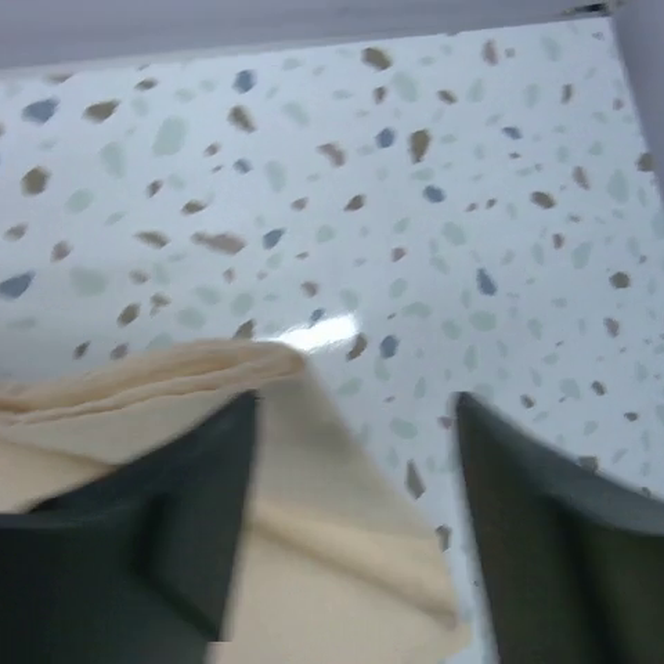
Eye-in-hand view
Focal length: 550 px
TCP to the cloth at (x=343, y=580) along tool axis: 0.8 inches
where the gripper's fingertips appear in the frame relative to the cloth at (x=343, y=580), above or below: Above
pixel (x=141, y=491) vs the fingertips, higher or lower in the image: Lower
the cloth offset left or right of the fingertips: Left 0.3 inches
